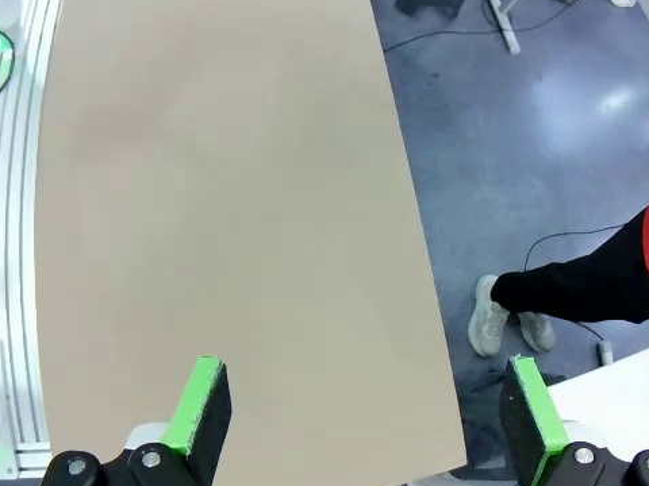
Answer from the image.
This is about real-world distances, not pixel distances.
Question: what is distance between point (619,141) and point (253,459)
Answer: Roughly 2.50 meters

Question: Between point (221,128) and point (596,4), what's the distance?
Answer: Roughly 3.03 meters

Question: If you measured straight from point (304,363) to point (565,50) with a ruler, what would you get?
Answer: Roughly 2.50 meters

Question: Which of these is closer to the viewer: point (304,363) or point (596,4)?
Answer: Point (304,363)

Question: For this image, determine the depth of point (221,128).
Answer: Roughly 0.75 meters

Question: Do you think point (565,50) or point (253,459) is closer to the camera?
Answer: Point (253,459)

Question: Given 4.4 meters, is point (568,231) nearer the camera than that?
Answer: Yes

